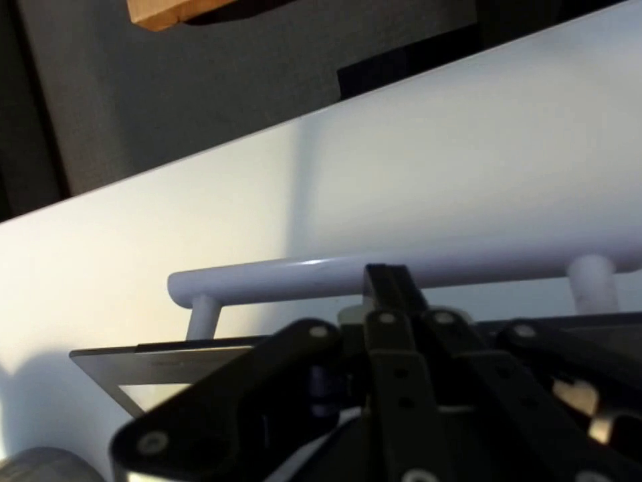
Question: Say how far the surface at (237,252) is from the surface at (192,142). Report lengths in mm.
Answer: 1024

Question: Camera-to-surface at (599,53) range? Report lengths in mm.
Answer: 248

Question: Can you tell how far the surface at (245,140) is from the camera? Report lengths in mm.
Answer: 321

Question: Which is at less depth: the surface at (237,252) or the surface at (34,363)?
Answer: surface at (237,252)

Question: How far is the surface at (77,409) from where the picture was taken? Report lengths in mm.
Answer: 407

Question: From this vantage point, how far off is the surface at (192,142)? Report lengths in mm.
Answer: 1281

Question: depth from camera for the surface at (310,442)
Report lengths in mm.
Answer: 116

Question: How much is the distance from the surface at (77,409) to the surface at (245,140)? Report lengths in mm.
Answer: 275

